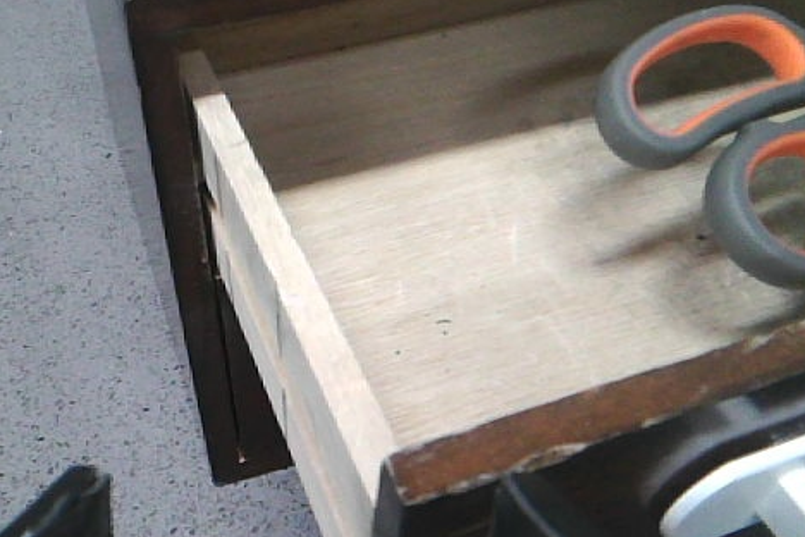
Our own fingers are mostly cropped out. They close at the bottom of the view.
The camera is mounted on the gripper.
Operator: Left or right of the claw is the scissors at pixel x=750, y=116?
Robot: Right.
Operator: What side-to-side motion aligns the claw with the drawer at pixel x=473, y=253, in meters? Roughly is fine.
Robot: 0.06 m right.
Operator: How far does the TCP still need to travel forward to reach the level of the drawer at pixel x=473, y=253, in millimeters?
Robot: 153 mm.
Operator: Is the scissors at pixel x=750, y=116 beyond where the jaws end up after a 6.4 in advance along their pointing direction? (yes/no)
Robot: No.
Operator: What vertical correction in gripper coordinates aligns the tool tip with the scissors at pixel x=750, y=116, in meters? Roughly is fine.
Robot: 0.04 m up.
